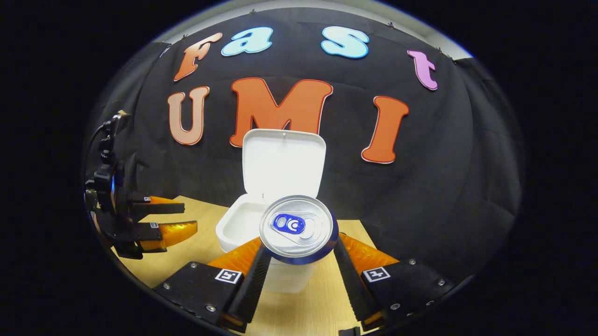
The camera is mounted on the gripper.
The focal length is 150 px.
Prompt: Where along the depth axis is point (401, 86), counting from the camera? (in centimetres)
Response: 37.4

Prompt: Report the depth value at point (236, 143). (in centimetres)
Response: 51.6

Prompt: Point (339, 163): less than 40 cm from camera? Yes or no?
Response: No.

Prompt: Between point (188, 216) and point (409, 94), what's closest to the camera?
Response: point (409, 94)

